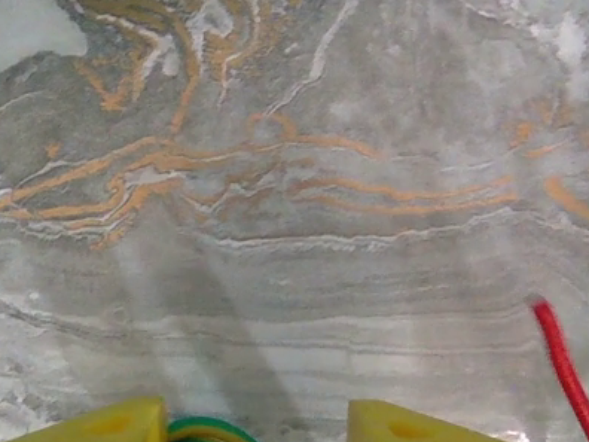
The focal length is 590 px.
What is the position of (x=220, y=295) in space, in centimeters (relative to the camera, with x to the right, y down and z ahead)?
(-1.4, 1.4, 11.3)

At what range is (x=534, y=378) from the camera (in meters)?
0.12

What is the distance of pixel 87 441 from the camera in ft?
0.24

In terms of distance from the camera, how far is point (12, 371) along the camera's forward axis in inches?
4.36

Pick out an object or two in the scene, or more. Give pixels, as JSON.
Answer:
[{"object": "loose red wire", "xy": [570, 375]}]

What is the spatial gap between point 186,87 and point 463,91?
0.05m

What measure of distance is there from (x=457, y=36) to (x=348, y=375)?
0.07 metres

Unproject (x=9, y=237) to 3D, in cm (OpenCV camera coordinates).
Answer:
(-5.5, 0.3, 10.9)

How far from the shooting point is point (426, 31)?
11.2 centimetres

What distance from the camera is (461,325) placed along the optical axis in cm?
11.7

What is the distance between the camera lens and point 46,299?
0.11m

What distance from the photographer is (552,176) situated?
116 mm

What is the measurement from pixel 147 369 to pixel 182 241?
26 millimetres

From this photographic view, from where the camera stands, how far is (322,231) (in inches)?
4.47

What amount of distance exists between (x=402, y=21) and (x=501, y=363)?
2.72 inches
